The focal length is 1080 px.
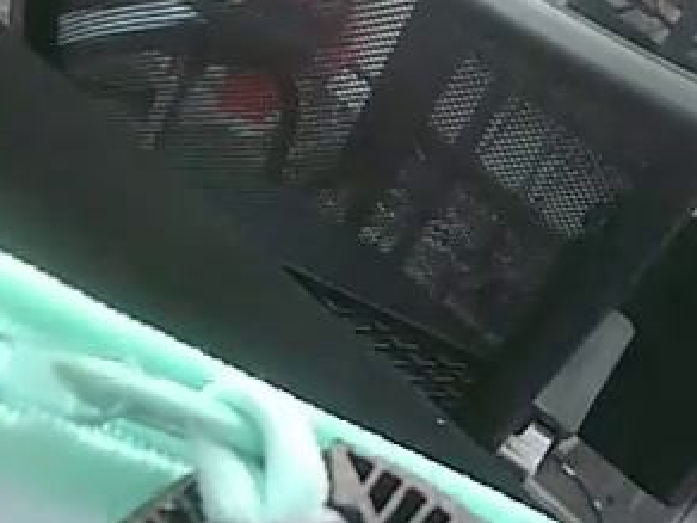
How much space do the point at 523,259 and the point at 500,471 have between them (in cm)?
18.3

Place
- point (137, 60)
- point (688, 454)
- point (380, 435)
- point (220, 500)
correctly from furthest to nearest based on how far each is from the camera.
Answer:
point (688, 454)
point (137, 60)
point (380, 435)
point (220, 500)

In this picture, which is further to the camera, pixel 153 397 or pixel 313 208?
pixel 313 208

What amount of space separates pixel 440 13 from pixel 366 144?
121 mm

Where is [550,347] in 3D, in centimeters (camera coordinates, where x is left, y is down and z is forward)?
(-12.7, 5.4, 67.4)

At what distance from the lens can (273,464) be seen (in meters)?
0.115

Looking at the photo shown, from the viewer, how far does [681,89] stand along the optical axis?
1.780ft

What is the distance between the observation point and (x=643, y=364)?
171.2 centimetres

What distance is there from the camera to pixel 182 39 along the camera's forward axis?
75.4 centimetres

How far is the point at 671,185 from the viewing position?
0.565m

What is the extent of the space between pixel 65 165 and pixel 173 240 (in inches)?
2.59

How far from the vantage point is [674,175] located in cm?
56.1

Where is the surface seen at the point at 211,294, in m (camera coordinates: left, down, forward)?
(0.066, 0.016, 0.525)

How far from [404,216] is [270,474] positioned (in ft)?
1.977

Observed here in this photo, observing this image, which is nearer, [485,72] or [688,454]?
[485,72]

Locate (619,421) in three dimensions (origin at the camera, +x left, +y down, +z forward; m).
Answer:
(-0.440, 0.260, 1.729)

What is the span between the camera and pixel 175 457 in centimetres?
13.0

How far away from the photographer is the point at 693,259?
161.9 cm

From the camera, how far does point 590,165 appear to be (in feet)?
1.942

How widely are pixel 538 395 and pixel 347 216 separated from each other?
0.178 metres

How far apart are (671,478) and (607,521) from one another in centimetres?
16.7

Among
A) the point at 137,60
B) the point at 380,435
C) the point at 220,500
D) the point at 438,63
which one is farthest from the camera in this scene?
the point at 137,60

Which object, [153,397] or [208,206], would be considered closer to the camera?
[153,397]
